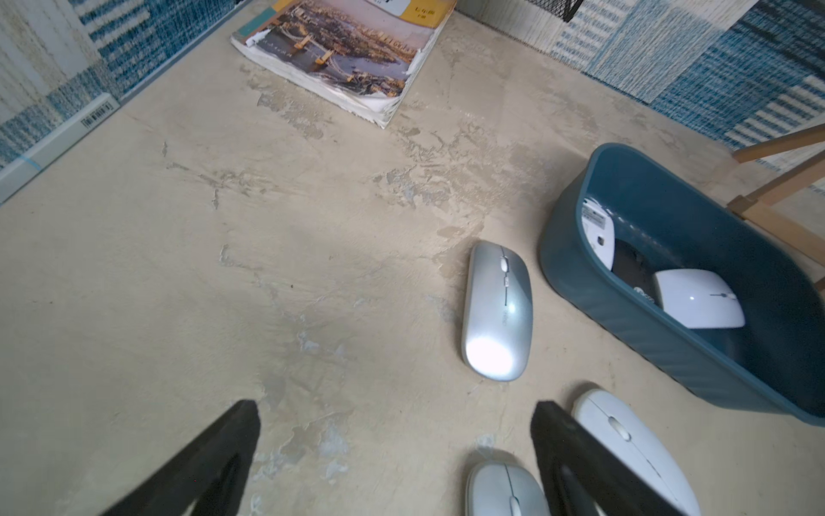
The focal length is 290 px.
Is the arm lined up on the grey mouse at <496, 336>, give or take 4 cm? Return a boolean. False
Measured only along the gripper's pointing direction, how far away from the fingertips is the rounder white mouse at <603, 413> (cm)? 8.1
How far must the arm move sideways so the gripper is aligned with the rounder white mouse at <603, 413> (cm)? 15.5 to the right
Looking down the gripper's axis, how far ahead of the tips is the grey mouse at <496, 336> (cm)? 10.1
